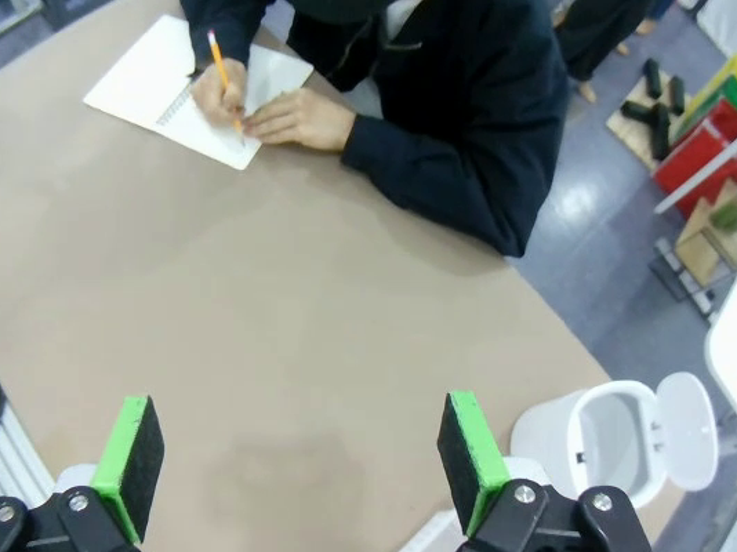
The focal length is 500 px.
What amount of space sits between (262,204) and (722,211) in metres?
1.612

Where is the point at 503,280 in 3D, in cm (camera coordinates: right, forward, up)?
(17.3, 63.0, -0.6)

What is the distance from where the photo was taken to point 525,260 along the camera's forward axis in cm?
169.1

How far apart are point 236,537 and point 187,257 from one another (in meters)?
0.326

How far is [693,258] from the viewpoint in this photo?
165.3cm

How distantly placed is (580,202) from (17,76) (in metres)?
1.840

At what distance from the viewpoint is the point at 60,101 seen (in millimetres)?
620

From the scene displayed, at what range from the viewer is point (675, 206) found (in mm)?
1921

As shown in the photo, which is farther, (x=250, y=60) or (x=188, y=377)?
(x=250, y=60)

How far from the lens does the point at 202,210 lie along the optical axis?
0.595 meters

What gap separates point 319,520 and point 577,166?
1.809m

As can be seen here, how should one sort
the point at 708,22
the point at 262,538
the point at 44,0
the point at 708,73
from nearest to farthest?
the point at 262,538 < the point at 44,0 < the point at 708,73 < the point at 708,22

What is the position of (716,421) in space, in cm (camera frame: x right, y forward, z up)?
(139.6, 160.3, -56.4)

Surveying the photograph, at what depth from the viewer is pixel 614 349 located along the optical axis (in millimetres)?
1629

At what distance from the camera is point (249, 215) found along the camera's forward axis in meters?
0.602

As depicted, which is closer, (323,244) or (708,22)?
(323,244)

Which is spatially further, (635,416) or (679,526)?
(679,526)

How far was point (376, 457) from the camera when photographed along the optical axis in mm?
526

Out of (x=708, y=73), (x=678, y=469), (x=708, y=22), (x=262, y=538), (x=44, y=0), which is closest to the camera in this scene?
(x=678, y=469)

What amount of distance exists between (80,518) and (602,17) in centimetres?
198.6

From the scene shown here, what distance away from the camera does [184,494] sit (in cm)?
47.6

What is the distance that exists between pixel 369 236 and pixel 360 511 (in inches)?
12.75

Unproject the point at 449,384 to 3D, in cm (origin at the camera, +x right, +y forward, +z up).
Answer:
(9.4, 57.0, -12.5)
